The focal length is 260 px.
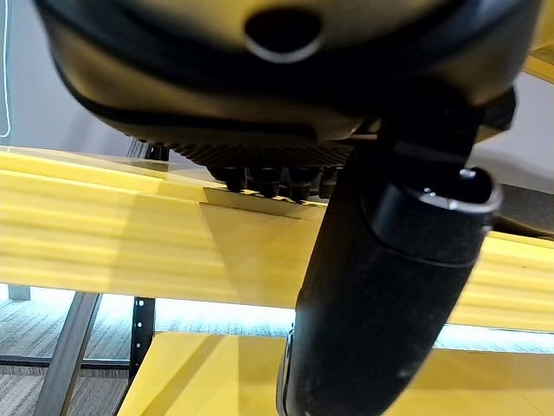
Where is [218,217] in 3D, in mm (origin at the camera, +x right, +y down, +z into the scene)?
(-30, -1, 112)

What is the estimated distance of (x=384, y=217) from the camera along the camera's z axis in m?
0.054

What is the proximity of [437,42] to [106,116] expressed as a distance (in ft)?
0.226

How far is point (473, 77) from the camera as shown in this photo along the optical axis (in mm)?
49

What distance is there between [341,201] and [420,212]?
2.1 centimetres

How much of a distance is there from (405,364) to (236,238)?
0.253 feet

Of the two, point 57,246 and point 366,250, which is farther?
point 57,246

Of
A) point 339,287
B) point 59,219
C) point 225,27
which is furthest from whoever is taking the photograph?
point 59,219

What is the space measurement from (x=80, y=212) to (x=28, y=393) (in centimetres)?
95.0

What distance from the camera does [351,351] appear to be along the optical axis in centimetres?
6.6

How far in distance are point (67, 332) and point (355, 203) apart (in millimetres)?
469

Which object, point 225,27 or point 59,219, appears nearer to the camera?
point 225,27

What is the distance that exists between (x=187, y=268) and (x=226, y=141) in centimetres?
7.1

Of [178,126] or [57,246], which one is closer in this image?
[178,126]

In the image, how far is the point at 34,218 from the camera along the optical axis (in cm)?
10.4

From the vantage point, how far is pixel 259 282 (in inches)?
4.74

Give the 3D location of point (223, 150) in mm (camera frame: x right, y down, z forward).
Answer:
(-20, -21, 81)

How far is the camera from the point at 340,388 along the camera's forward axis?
0.232 feet

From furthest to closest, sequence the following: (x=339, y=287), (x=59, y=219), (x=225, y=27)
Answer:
(x=59, y=219) → (x=339, y=287) → (x=225, y=27)

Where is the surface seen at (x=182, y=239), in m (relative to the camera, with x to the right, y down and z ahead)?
(-0.045, 0.009, 0.112)

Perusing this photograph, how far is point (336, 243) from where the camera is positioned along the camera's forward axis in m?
0.066

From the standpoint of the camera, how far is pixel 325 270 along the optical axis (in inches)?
2.76

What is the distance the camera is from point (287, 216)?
115mm
